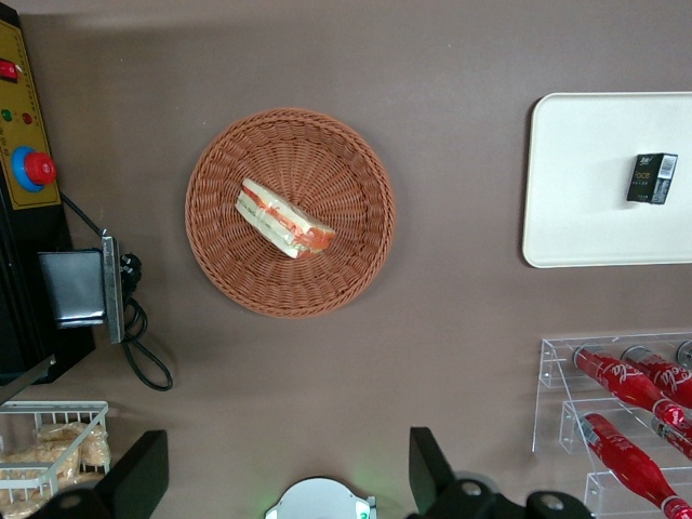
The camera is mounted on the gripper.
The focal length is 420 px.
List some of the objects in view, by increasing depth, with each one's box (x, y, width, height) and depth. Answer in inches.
wrapped sandwich: [236, 178, 99, 80]; 20.6 in
red bottle: [580, 413, 112, 106]; 21.2 in
black yellow control box: [0, 3, 94, 382]; 21.4 in
round wicker basket: [185, 108, 211, 210]; 23.9 in
small black box: [627, 154, 51, 50]; 24.1 in
red bottle: [574, 346, 110, 79]; 24.2 in
red bottle: [622, 346, 70, 62]; 24.9 in
packaged bread: [0, 441, 79, 38]; 25.1 in
white tray: [523, 92, 169, 176]; 25.2 in
packaged bread: [37, 422, 73, 44]; 26.0 in
white plastic basket: [0, 401, 108, 101]; 27.4 in
clear acrylic rack: [532, 332, 160, 187]; 29.1 in

